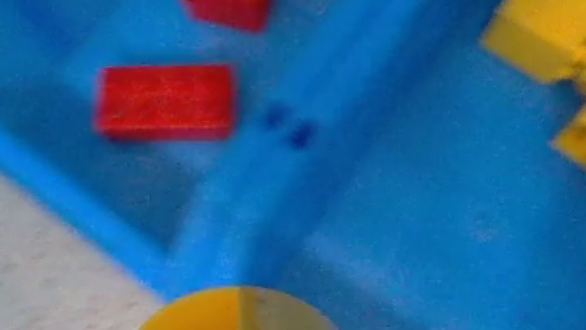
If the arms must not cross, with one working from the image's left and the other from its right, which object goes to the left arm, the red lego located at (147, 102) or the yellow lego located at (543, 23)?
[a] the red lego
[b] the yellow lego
a
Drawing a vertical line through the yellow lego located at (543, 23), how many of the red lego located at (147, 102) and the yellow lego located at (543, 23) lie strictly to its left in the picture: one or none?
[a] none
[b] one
b
